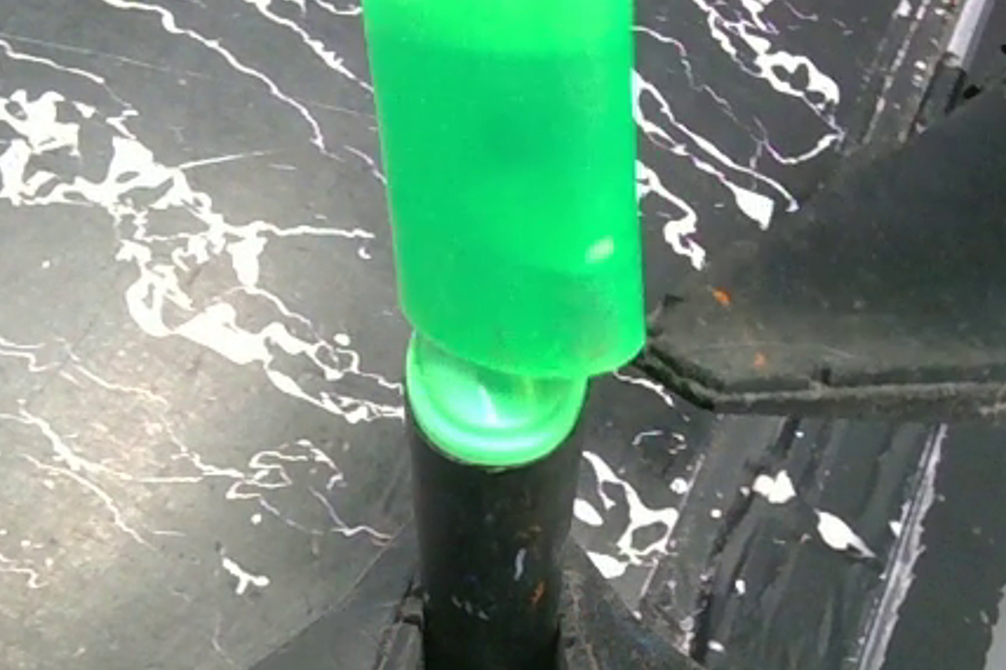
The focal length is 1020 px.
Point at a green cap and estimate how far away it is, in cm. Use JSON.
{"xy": [499, 3], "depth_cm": 6.6}
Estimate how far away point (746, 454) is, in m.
0.419
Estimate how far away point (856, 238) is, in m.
0.114
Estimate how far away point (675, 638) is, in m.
0.390
